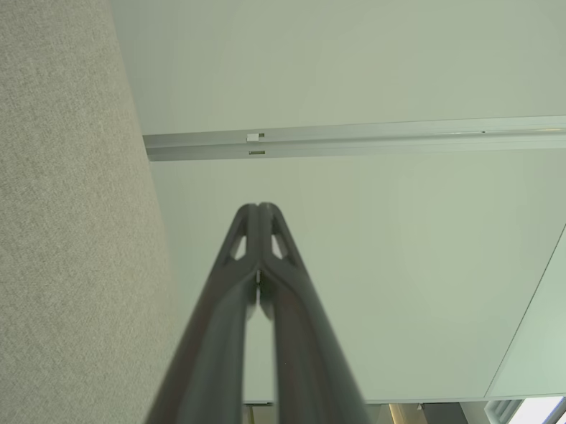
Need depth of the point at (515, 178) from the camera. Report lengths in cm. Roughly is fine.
It's about 86 cm away.
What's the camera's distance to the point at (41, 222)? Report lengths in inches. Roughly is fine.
Approximately 8 in.
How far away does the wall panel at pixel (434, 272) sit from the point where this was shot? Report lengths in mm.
Approximately 1017 mm.
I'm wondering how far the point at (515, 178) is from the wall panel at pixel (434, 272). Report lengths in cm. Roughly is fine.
32 cm
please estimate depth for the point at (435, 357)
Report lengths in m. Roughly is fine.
I'd say 1.27 m.
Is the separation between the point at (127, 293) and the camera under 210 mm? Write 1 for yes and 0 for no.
0
